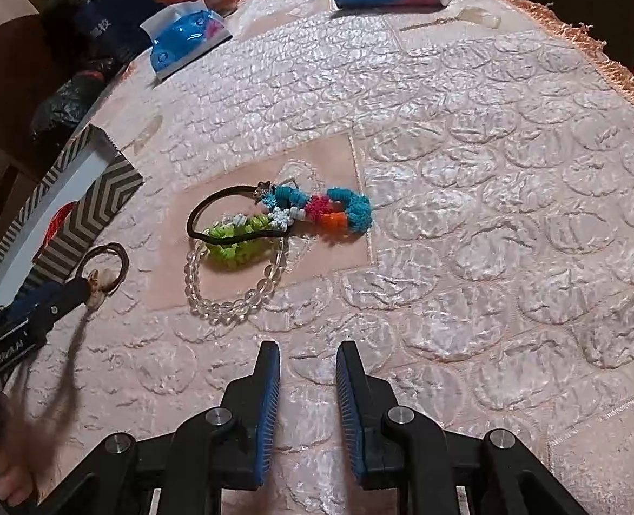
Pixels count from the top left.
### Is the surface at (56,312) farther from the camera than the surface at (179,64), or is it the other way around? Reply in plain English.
The surface at (179,64) is the more distant one.

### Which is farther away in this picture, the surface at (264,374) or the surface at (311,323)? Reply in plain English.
I think the surface at (311,323).

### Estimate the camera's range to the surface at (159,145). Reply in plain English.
About 11.6in.

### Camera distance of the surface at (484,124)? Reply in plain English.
Somewhere near 6.3in.

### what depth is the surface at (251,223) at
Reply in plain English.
6.5in or so.

